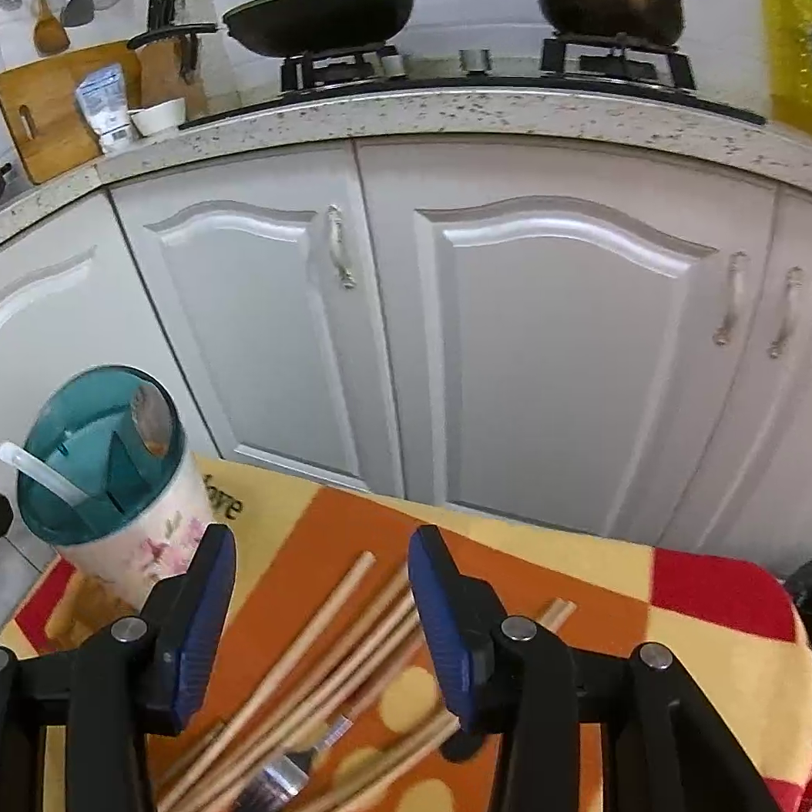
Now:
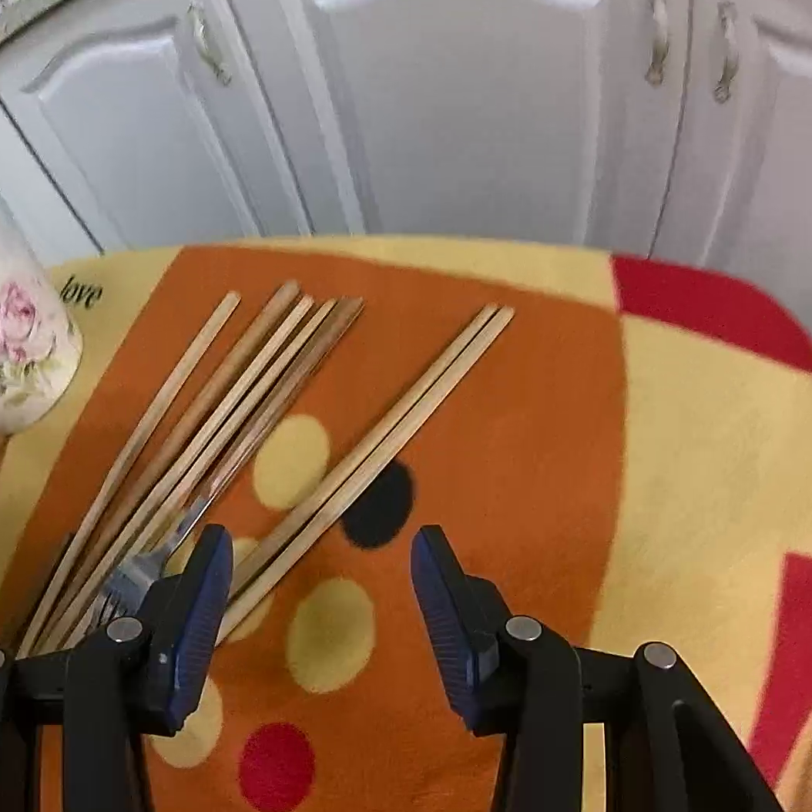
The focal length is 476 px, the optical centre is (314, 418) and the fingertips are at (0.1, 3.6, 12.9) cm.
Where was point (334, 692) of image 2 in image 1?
out of view
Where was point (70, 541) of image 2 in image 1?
[223, 729]
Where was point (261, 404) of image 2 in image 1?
[392, 655]
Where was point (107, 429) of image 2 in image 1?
[257, 644]
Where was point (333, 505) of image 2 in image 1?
[437, 735]
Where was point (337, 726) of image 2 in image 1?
out of view
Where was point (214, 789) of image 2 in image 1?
out of view
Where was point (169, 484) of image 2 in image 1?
[314, 703]
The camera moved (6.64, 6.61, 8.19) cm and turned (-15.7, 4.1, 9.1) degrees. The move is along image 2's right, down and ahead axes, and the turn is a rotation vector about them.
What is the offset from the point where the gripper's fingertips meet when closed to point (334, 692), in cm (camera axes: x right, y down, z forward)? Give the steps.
In image 1: out of view, so can't triangulate
Depth by eye ~ 14.4 cm
Right of the camera ~ 0.7 cm
Down from the camera ~ 9.4 cm
Offset = (right, down, depth) - fingertips = (0.7, 9.4, 14.4) - (0.1, 3.6, 12.9) = (0.6, 5.8, 1.5) cm
If I closed now, would that point be between the fingertips? no
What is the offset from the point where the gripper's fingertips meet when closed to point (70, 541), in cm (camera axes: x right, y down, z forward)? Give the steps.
In image 1: (223, 729)
Lens distortion: too large to triangulate
Depth by eye ~ 20.0 cm
Right of the camera ~ -11.6 cm
Down from the camera ~ 5.9 cm
Offset = (right, down, depth) - fingertips = (-11.6, 5.9, 20.0) - (0.1, 3.6, 12.9) = (-11.7, 2.3, 7.1) cm
If I closed now, would that point be between the fingertips? no
